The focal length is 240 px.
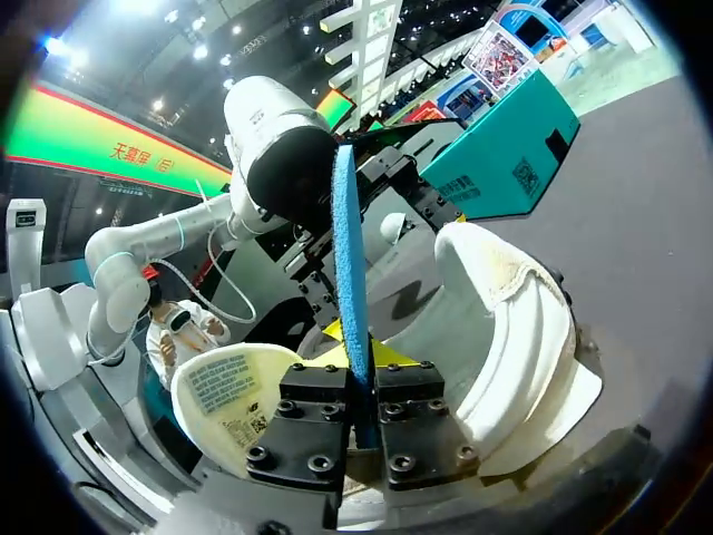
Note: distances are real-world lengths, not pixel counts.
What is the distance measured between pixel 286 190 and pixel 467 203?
36.8 cm

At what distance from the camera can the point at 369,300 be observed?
1.992ft

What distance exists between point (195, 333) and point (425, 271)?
1219 mm

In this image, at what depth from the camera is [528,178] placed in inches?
10.32

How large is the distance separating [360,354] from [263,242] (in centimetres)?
278.5

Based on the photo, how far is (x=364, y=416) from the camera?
8.1 cm

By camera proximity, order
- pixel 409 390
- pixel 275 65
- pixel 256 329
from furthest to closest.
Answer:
pixel 275 65, pixel 256 329, pixel 409 390

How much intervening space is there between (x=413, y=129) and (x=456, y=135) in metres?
0.561

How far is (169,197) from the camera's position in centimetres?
449.8

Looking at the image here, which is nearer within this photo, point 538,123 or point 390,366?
point 390,366

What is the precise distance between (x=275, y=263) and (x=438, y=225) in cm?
264.7

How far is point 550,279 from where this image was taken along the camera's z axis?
0.246ft

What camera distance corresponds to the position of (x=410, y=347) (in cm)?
13.7

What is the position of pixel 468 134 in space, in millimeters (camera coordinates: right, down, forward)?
(140, -160, 257)

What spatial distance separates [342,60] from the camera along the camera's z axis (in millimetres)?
5415

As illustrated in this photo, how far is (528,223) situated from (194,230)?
2.274ft

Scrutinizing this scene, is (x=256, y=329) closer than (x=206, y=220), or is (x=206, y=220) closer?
(x=206, y=220)

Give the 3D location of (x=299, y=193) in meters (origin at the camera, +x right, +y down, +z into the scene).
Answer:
(-0.043, -0.044, 0.155)

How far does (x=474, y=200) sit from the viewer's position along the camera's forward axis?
15.00 inches

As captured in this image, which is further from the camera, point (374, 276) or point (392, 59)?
point (392, 59)

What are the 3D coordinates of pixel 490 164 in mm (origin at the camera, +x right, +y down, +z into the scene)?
(176, -126, 271)

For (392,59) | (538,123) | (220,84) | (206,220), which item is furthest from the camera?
(392,59)

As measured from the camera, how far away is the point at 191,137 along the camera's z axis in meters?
4.201
